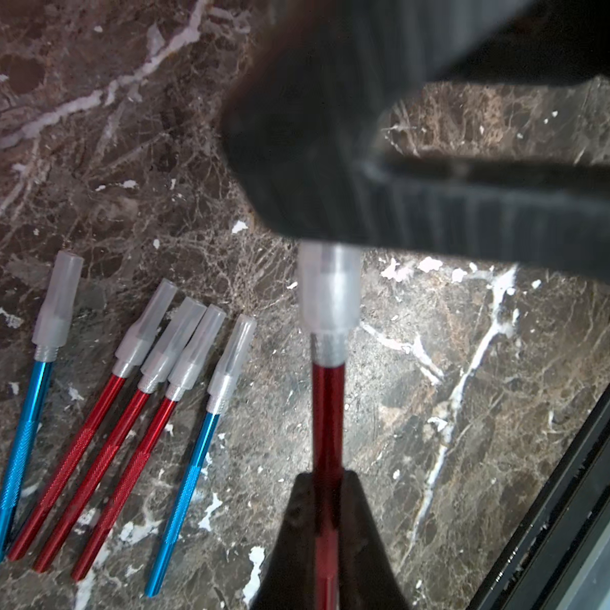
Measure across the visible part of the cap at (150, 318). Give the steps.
Physical size ≈ 4.9 cm
Endpoints: (118, 376), (171, 282)
Apparent size = √((171 − 118)² + (376 − 282)²) = 108 px
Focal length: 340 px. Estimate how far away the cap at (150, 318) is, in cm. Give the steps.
Depth = focal length × physical size ÷ apparent size = 340 × 4.9 ÷ 108 = 15.4 cm
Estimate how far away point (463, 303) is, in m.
0.21
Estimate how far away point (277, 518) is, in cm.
19.5
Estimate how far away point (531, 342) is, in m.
0.23
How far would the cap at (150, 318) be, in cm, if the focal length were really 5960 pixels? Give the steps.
Depth = focal length × physical size ÷ apparent size = 5960 × 4.9 ÷ 108 = 270.4 cm
